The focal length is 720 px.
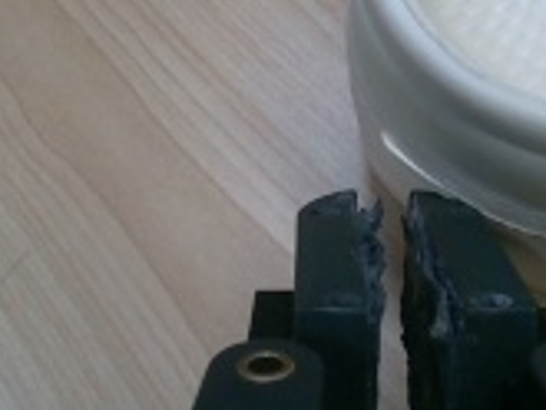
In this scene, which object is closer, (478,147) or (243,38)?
(478,147)

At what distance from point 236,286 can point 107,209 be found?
0.109 ft

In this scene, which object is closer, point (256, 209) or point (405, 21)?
point (405, 21)

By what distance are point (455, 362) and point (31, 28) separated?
5.59 inches

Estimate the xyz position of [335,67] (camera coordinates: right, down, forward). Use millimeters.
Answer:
(14, -29, 154)

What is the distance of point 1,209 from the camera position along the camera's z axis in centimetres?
15.5

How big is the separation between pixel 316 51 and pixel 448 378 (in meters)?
0.10

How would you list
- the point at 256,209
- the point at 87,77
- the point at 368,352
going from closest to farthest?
the point at 368,352, the point at 256,209, the point at 87,77

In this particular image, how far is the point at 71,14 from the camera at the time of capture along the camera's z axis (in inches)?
6.93

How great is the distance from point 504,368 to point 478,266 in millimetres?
11

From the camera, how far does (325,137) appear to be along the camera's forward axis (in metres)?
0.15

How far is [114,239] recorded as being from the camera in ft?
0.48

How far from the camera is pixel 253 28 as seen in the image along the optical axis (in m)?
0.16

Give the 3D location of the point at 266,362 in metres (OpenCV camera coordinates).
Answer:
(0.000, 0.016, 0.072)

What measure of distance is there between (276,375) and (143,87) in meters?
0.11

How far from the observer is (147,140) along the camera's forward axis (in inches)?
6.13

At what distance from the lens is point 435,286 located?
7.7 cm

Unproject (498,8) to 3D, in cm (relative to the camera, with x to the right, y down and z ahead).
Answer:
(2.9, -2.6, 9.2)

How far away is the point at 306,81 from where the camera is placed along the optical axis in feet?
0.51

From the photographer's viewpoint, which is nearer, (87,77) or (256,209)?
(256,209)

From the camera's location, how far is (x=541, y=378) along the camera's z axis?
67 millimetres

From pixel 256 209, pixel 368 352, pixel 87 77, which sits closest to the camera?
pixel 368 352
